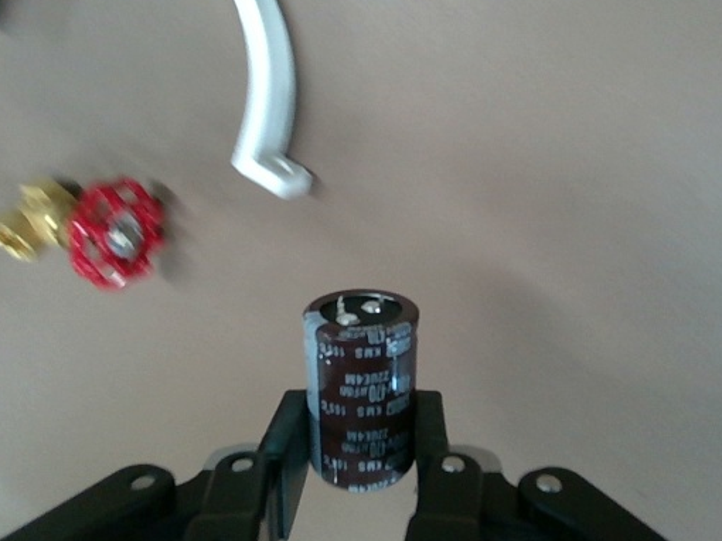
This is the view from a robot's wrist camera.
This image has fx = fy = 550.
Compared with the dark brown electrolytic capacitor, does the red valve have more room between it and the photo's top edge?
No.
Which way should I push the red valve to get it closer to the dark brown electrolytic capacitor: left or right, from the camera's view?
Right.
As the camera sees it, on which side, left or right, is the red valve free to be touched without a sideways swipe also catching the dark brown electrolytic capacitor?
Left.
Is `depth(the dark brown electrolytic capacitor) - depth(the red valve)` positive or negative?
Negative.
